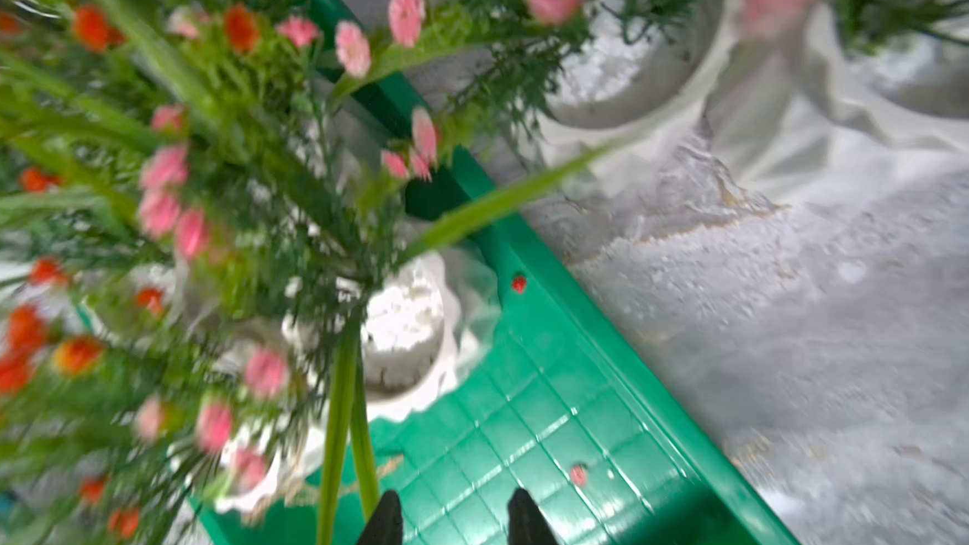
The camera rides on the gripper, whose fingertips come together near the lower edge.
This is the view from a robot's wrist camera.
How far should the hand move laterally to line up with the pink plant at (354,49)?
2.5 cm to the left.

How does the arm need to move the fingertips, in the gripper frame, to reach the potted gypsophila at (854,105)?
Head 11.7 cm to the right, 8.8 cm up and 6.2 cm forward.

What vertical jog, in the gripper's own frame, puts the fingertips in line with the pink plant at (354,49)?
About 9.8 cm up.

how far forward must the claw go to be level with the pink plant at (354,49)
Around 3.5 cm forward.

